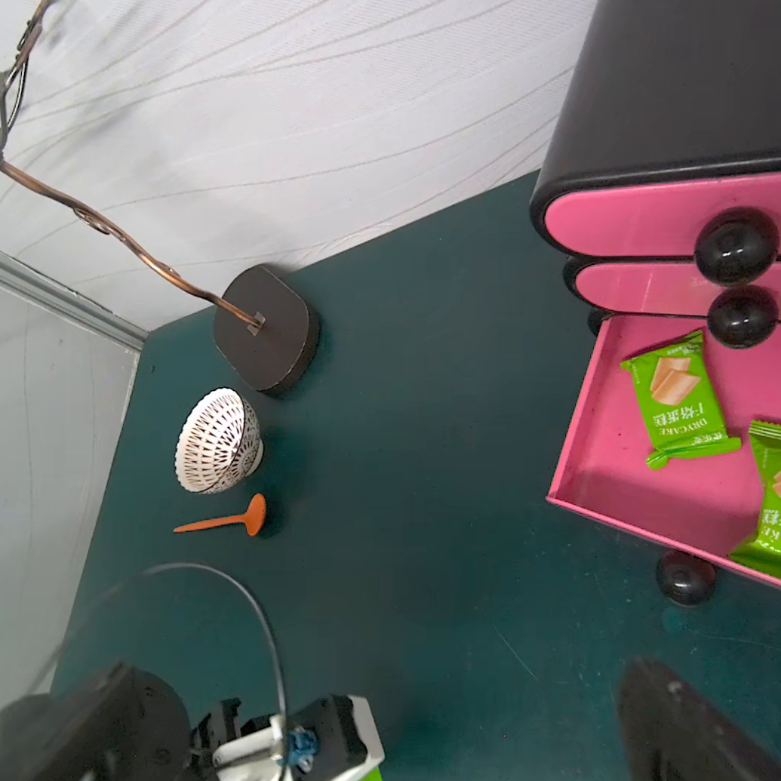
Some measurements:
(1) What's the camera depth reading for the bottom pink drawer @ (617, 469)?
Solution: 354 millimetres
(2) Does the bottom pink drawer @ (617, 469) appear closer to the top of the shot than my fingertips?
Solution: yes
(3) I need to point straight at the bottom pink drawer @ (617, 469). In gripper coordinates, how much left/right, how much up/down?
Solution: 172 millimetres right, then 105 millimetres down
